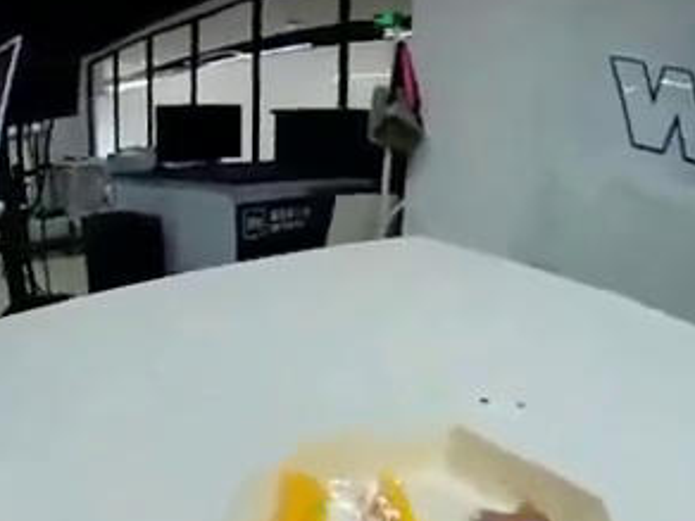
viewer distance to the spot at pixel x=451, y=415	15.1 inches.
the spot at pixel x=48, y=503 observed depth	9.0 inches.
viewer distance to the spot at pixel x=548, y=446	13.7 inches.
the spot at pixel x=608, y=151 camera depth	84.4 inches.
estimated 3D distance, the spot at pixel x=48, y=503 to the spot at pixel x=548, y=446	14.0 inches.
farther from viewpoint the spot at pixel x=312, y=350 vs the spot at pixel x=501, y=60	The spot at pixel x=501, y=60.
